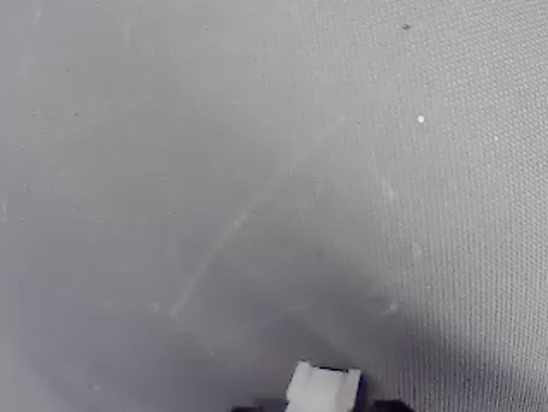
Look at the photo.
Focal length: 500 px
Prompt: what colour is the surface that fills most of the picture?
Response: grey

Prompt: Give me the depth of pixel column 188, row 104. Report lengths in mm. Number only.
Response: 85

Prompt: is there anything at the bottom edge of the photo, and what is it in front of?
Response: a pale blocky piece, maybe part of the gripper, is in front of the textured surface.

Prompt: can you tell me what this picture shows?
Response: it's a close view of a finely textured surface with a faint curved scuff, a few specks and a shadow, plus a light blocky part poking in at the bottom.

Prompt: Next, the distance between pixel column 409, row 195 and the grey mat at column 324, row 33. Report lengths in mm. Number only.
Response: 30

